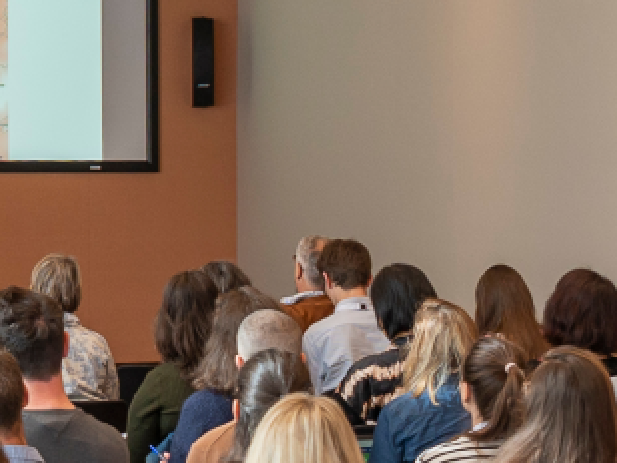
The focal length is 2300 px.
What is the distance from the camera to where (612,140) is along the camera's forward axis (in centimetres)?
928

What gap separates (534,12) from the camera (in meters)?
9.68

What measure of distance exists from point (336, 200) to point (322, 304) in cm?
387

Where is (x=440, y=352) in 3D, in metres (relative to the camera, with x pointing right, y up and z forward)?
(0.26, -0.25, 4.88)

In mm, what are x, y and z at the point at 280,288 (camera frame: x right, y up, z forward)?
(-154, -282, 11594)

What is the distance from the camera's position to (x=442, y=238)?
10.4m

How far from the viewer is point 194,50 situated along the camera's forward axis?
37.8ft

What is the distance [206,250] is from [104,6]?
1.37m

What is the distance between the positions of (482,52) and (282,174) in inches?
69.2

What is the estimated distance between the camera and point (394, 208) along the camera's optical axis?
10707 mm

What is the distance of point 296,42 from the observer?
37.1 feet

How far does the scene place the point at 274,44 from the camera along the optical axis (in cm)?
1151

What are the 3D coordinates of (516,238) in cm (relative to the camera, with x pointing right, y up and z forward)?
(83, -3, 988)

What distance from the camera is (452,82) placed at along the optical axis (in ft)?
33.6

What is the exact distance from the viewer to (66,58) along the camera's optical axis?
11182 mm

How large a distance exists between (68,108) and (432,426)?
21.9 ft
